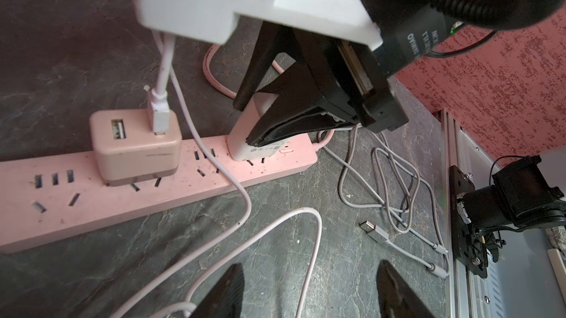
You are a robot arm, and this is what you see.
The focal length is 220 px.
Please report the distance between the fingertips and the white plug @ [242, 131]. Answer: Something like 110 mm.
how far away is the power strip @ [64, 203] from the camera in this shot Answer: Somewhere near 128 mm.
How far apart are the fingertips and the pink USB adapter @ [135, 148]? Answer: 109 mm away.
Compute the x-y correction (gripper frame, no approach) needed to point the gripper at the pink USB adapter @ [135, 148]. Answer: It's 94 mm to the left and 33 mm up in the gripper's frame.
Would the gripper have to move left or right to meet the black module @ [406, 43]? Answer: Easy: right.
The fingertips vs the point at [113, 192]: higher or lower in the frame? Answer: The fingertips are lower in the frame.
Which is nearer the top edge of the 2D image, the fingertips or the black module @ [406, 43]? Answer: The black module @ [406, 43] is nearer the top of the 2D image than the fingertips.
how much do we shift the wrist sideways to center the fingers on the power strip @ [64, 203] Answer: It comes to 142 mm to the left.
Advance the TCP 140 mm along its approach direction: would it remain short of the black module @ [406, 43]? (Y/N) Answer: N.
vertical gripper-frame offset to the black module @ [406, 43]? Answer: 81 mm up in the tool frame.
